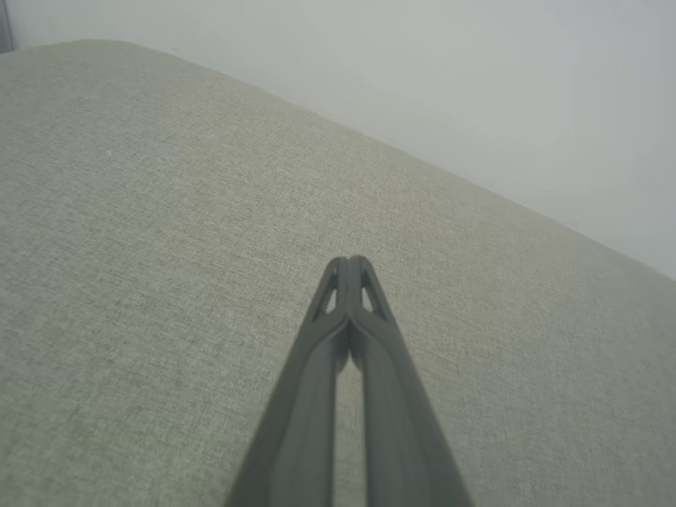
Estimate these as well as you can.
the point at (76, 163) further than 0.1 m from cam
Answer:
Yes.
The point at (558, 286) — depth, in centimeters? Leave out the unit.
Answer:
32.4
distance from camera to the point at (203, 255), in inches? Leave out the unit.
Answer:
8.7
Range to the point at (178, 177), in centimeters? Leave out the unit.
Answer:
26.2
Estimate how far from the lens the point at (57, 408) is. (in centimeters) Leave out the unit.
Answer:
15.2
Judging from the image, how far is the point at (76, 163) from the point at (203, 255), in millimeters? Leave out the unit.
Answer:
118
